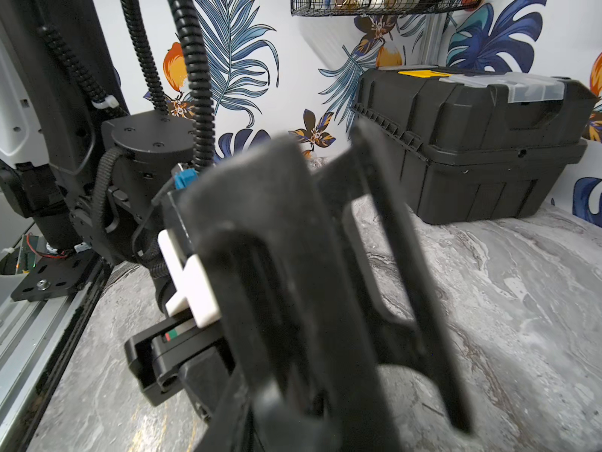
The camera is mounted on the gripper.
[request] what depth is the point at column 535, row 181 at
In millimetres, please. Tell me briefly.
[reply] Approximately 383 mm.
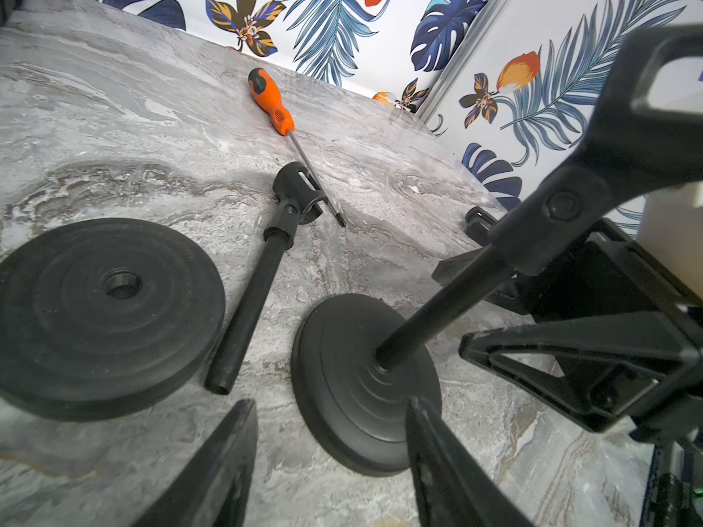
[request] what depth is the clip holder seen at column 249, row 310 at
In millimetres, please. Tell me briefly.
[reply] Approximately 182 mm.
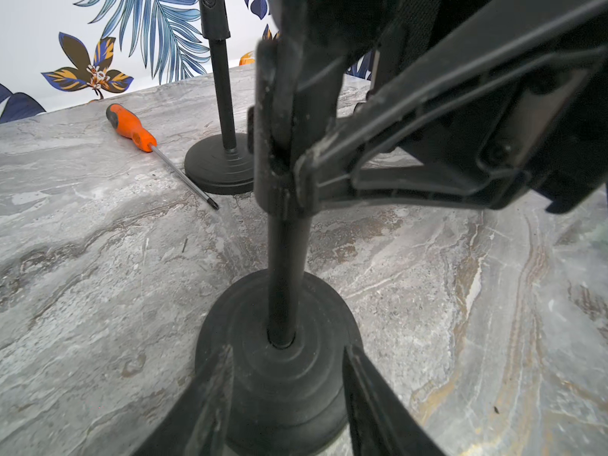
[request] what depth is the thin black pole seen at column 283, row 277 at
In millimetres, please. Tell me briefly.
[reply] Approximately 108 mm.
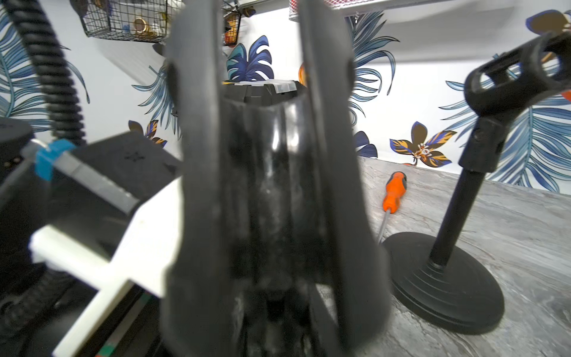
[request] what depth is the point at column 501, row 26 at
In millimetres, please. Tell me briefly.
[reply] Approximately 367 mm.
